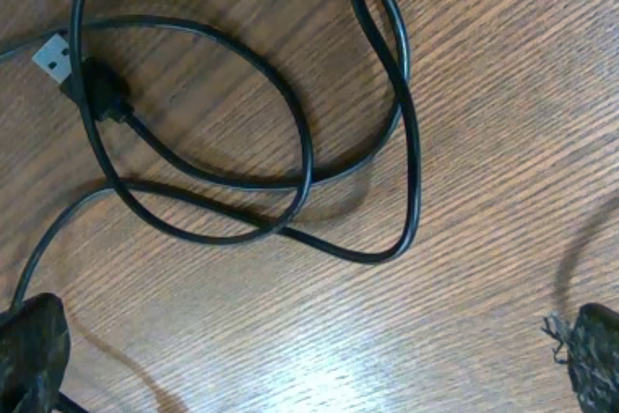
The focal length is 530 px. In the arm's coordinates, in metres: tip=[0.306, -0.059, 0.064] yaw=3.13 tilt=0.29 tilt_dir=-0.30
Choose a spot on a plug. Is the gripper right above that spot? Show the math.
Plug: pixel (106, 85)
Going straight down, the gripper lands at: (391, 167)
Gap right in the image ≈ -0.095 m
Gap up in the image ≈ 0.021 m
Image right, in the arm's axes = (cos(yaw), sin(yaw)) = (cos(3.13), sin(3.13)) = (-1.000, 0.012)
Image up, in the arm's axes = (-sin(yaw), cos(yaw)) = (-0.012, -1.000)
Move = gap right × image right + gap up × image up = -0.095 × (-1.000, 0.012) + 0.021 × (-0.012, -1.000) = (0.095, -0.022) m
Target = tip + move = (0.306, -0.059) + (0.095, -0.022) = (0.401, -0.081) m
Distance to move = √(0.095² + (-0.022)²) = 0.098 m
Lined up (within 0.02 m)? 0.098 ≥ 0.02, so no
